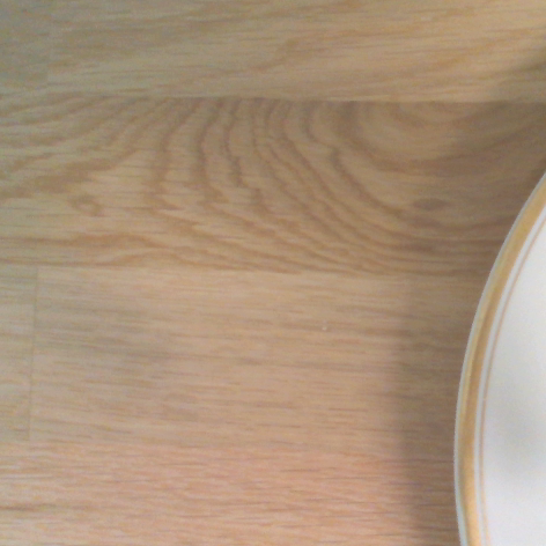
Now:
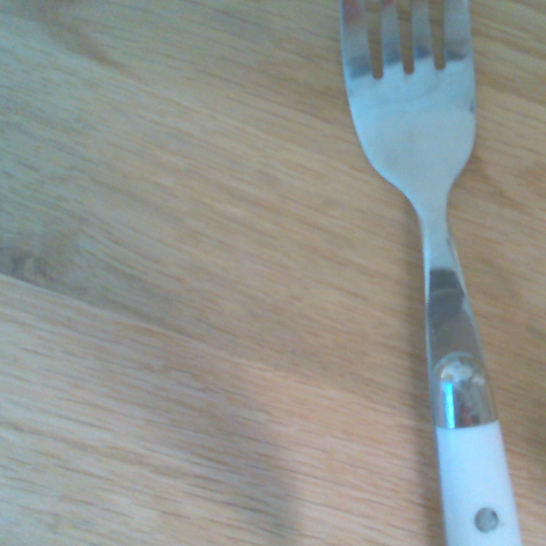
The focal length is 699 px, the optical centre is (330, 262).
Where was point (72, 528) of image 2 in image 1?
out of view
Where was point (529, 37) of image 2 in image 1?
out of view
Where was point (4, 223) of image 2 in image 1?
out of view
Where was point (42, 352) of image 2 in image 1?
out of view
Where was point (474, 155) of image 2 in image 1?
out of view
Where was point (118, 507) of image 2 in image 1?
out of view
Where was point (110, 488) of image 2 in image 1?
out of view
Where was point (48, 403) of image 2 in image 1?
out of view
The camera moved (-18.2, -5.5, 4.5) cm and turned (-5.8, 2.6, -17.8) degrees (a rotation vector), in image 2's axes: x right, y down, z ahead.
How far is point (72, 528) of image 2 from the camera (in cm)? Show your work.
Match in image 1: out of view, so can't triangulate
Depth: about 15.5 cm
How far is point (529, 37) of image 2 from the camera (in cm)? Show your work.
Match in image 1: out of view, so can't triangulate
Depth: about 15.3 cm
